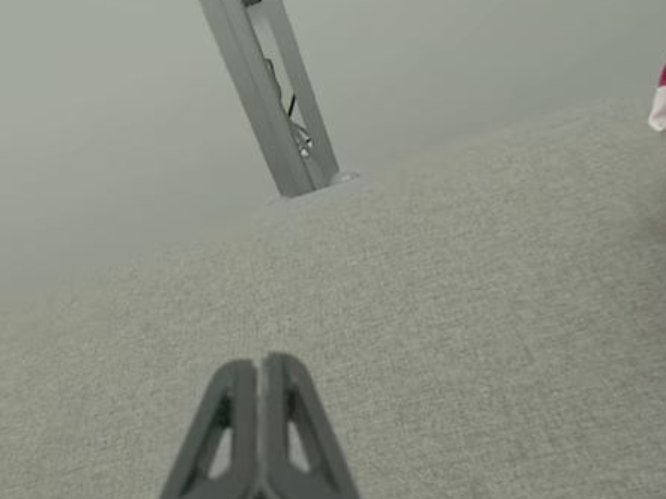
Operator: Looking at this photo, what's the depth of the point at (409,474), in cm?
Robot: The depth is 23.8 centimeters.
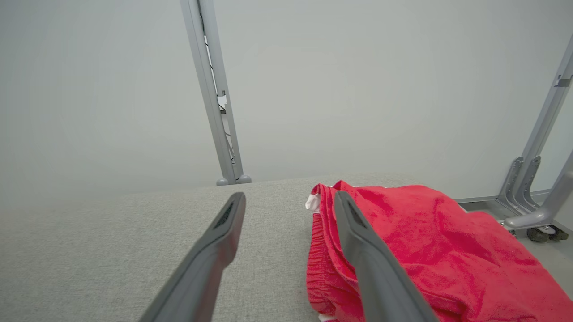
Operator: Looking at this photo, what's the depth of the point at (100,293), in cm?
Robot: The depth is 21.9 centimeters.
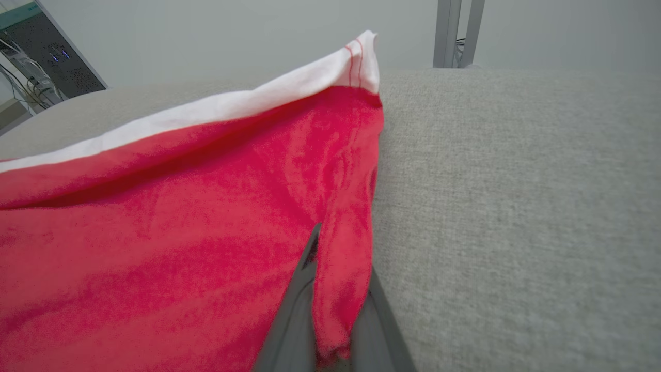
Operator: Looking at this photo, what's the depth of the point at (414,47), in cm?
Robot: The depth is 45.1 centimeters.
